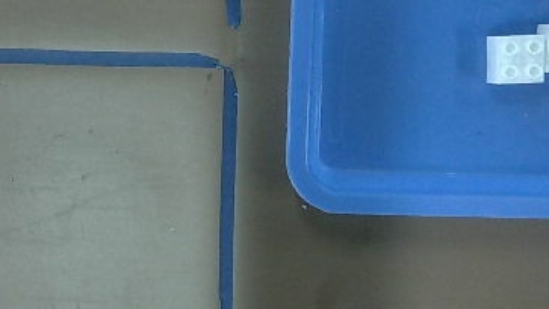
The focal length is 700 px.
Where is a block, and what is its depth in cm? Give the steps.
Location: (516, 56)
Edges: (487, 59), (543, 59)
Apparent size = 543 − 487 = 56 px
Real size ≈ 3.6 cm
Depth = focal length × real size ÷ apparent size = 700 × 3.6 ÷ 56 = 45.0 cm
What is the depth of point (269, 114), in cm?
48.7
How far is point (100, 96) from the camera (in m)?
0.483
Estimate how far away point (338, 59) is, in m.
0.481
